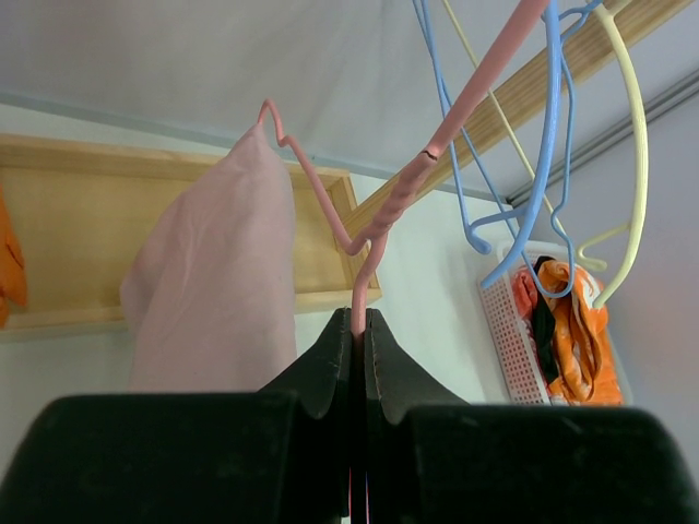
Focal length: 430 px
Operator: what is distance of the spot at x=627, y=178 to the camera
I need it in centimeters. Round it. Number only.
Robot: 89
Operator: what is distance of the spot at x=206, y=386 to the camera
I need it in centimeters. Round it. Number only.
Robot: 22
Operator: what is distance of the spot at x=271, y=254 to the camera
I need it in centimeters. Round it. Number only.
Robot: 25
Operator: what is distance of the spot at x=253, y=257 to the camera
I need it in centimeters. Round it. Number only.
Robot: 24
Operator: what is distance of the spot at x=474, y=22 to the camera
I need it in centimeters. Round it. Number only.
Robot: 60
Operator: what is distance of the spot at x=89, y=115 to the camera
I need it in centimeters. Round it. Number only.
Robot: 62
